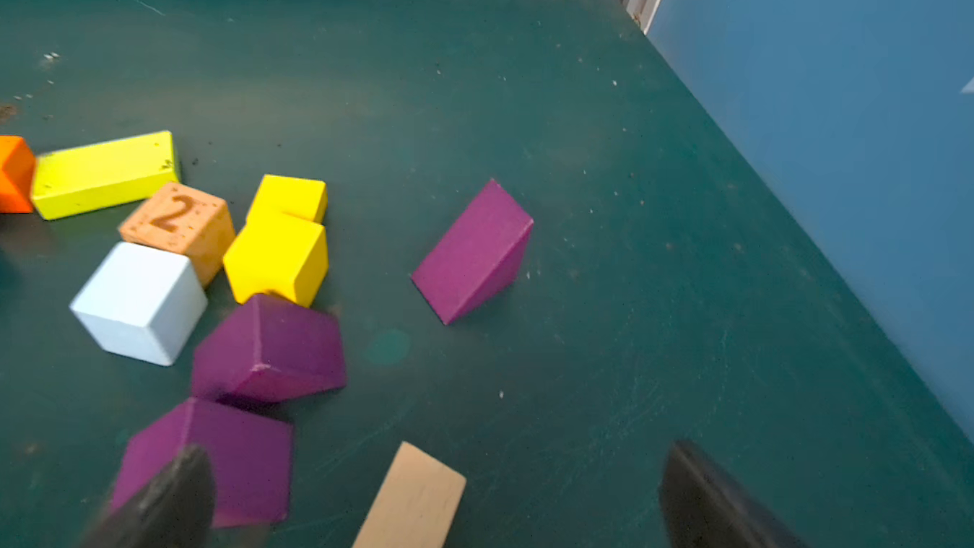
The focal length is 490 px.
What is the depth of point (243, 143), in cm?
28.7
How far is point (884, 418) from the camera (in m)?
0.216
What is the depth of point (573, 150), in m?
0.316
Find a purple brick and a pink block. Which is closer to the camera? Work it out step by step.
Purple brick: at (471, 265), depth ≈ 21.7 cm
Pink block: at (245, 442), depth ≈ 16.4 cm
Compare the depths: 16.4 < 21.7
Closer to the camera: pink block
